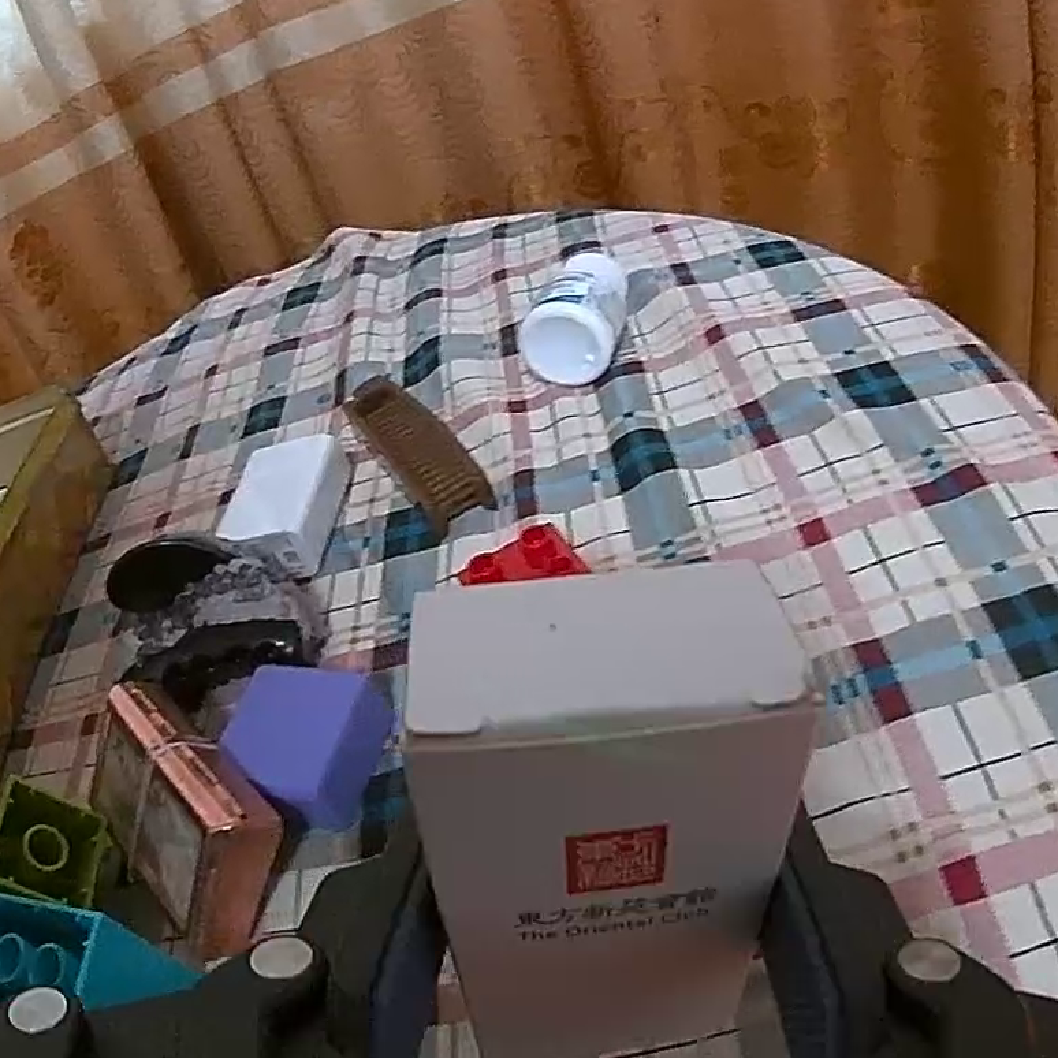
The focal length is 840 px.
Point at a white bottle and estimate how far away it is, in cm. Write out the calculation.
Position in the image: (576, 317)
Endpoints: (537, 293), (619, 345)
Span in the image = sqrt((619 - 537)**2 + (345 - 293)**2) = 97 px
Physical span ~ 3.6 cm
Depth = focal length * physical span / span in the image = 840 * 3.6 / 97 = 31.2 cm
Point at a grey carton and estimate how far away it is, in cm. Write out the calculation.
Position in the image: (610, 803)
Endpoints: (419, 831), (801, 803)
Span in the image = sqrt((801 - 419)**2 + (831 - 803)**2) = 383 px
Physical span ~ 4.1 cm
Depth = focal length * physical span / span in the image = 840 * 4.1 / 383 = 9.0 cm
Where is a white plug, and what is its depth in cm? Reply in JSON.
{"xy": [289, 495], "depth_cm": 27.3}
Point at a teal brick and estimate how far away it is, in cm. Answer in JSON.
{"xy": [22, 960], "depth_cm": 14.4}
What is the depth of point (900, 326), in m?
0.277
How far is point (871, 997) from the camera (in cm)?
7.2
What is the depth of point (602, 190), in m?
0.615
